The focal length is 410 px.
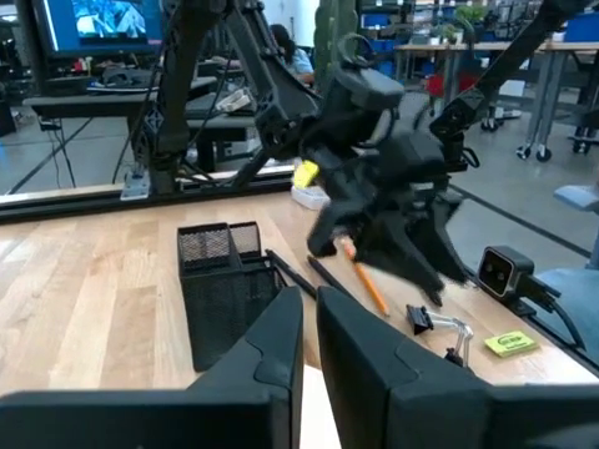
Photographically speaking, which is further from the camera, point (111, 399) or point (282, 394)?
point (282, 394)

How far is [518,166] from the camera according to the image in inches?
149.18

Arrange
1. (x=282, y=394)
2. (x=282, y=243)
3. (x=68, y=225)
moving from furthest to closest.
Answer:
(x=68, y=225), (x=282, y=243), (x=282, y=394)

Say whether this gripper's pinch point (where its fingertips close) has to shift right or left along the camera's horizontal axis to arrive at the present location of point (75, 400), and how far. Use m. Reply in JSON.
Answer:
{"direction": "left", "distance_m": 0.021}

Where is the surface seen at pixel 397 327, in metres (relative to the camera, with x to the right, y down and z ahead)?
(0.099, 0.105, 0.418)

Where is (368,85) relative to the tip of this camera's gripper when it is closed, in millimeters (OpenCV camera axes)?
(62, -148, 269)

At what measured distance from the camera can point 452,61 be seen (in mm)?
4485

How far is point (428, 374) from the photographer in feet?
0.20

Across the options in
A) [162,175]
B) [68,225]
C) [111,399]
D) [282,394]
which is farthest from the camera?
[162,175]

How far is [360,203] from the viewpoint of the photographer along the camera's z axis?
35.5 centimetres

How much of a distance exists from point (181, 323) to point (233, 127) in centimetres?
81.9

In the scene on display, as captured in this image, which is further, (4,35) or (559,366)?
(4,35)

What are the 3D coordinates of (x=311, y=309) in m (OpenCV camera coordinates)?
(0.012, 0.094, 0.444)

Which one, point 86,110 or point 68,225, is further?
point 86,110

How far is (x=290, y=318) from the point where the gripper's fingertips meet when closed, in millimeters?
27

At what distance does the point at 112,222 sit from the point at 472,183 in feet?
10.50

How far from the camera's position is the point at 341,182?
1.355ft

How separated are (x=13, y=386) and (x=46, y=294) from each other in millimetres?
152

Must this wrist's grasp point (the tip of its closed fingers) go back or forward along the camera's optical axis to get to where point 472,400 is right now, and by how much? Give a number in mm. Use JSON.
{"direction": "back", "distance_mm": 70}

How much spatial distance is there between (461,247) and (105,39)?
2050 mm

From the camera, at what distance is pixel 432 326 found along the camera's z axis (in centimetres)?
40.6

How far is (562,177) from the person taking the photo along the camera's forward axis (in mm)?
3476

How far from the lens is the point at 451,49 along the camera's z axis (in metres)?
4.42

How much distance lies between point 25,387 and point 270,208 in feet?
1.50

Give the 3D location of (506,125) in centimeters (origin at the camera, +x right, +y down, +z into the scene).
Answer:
(260.9, -125.9, 532.7)

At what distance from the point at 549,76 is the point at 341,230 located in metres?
4.21

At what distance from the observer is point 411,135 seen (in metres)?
0.37
